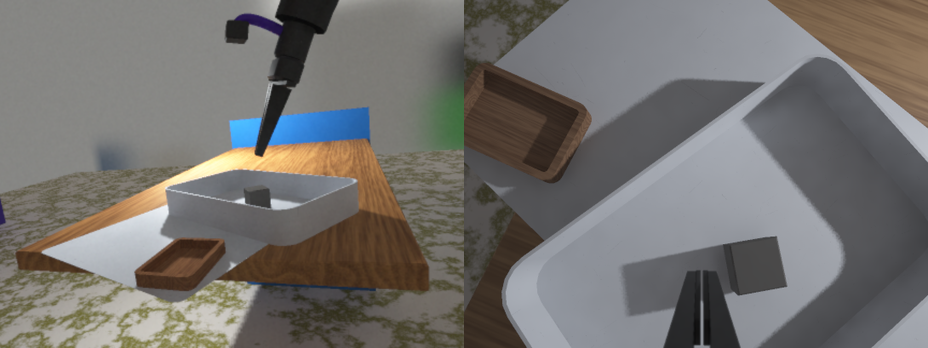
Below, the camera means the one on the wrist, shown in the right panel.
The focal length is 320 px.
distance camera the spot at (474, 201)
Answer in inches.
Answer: Around 34.7 inches.
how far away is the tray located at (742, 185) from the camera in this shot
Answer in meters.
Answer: I'd say 0.262 meters.
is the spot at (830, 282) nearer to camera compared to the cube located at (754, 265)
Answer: no
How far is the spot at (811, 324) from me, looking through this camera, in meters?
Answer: Around 0.240 meters.
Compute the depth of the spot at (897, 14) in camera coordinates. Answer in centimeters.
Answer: I'd say 30.8 centimeters.
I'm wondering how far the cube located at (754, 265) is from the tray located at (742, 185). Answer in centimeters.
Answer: Roughly 7.1 centimeters.
